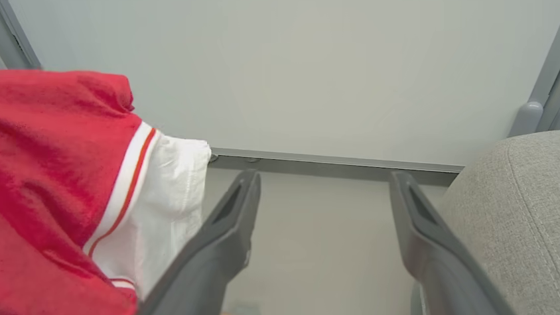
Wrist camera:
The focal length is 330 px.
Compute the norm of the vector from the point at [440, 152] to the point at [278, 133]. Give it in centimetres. 33.2cm
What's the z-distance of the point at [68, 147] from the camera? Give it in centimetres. 19.6cm
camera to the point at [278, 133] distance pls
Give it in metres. 0.682m
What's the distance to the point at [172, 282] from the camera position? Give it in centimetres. 7.2cm
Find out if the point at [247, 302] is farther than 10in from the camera Yes
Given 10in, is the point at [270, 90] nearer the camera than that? No
